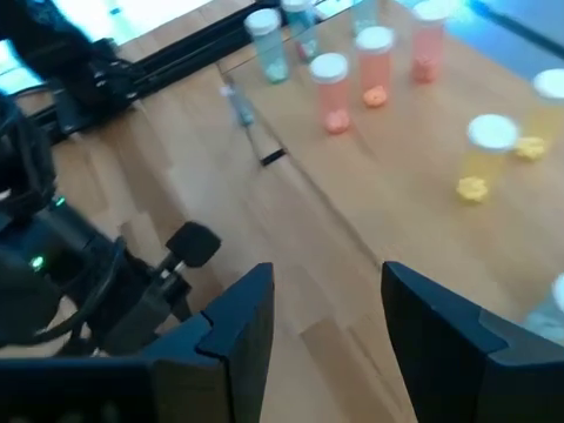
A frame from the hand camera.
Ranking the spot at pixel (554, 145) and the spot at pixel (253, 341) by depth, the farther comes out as the spot at pixel (554, 145).
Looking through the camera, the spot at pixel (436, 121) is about 303 mm away.
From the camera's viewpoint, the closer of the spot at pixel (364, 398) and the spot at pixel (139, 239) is the spot at pixel (364, 398).
